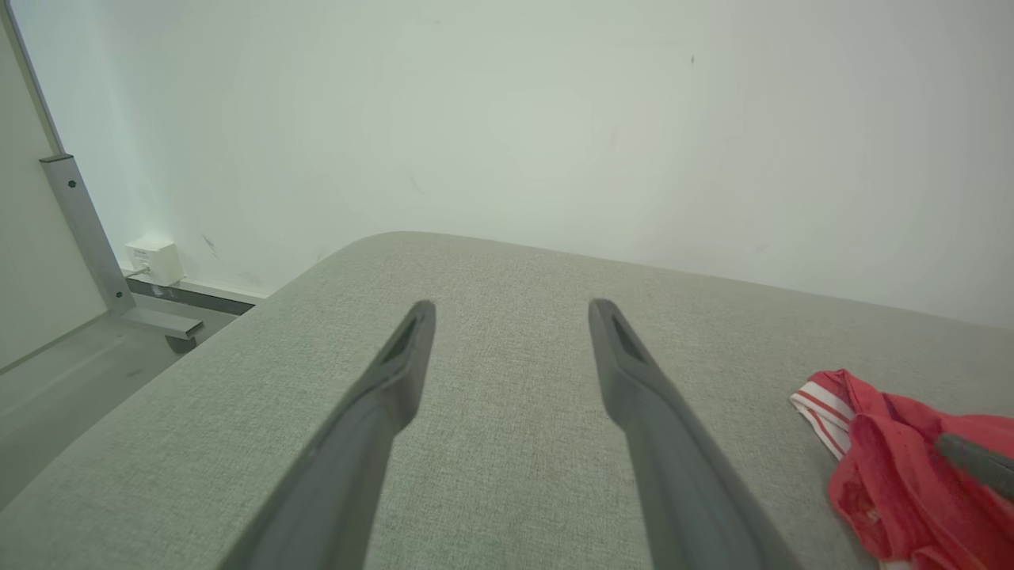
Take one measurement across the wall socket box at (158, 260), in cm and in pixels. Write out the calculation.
Actual span ≈ 9.7 cm
Opposite edges: (133, 268), (178, 255)
Apparent span = √((178 − 133)² + (268 − 255)²) = 47 px
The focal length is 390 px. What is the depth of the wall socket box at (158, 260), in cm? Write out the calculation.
Distance from the camera = focal length × actual span / apparent span = 390 × 9.7 / 47 = 80.5 cm
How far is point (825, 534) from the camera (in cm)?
19.6
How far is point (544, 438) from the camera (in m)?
0.237
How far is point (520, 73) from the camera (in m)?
0.555
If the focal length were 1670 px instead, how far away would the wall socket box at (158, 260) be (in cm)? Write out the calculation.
Distance from the camera = focal length × actual span / apparent span = 1670 × 9.7 / 47 = 344.7 cm
